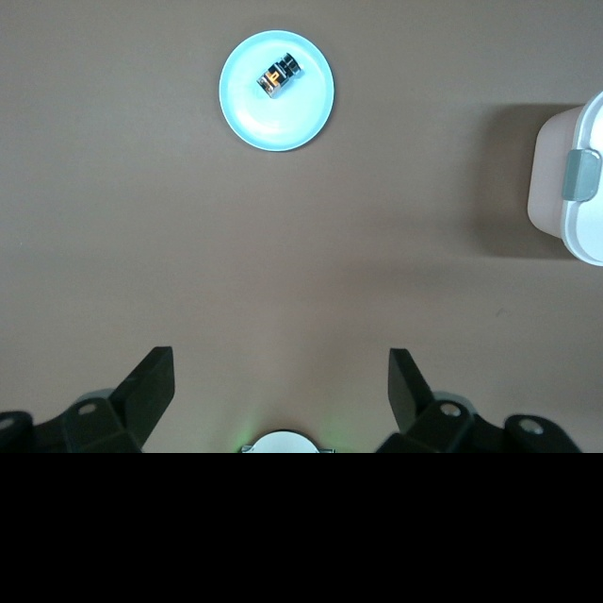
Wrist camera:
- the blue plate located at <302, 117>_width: 189 millimeters.
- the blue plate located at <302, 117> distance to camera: 605 millimeters.
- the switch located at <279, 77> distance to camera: 564 millimeters.
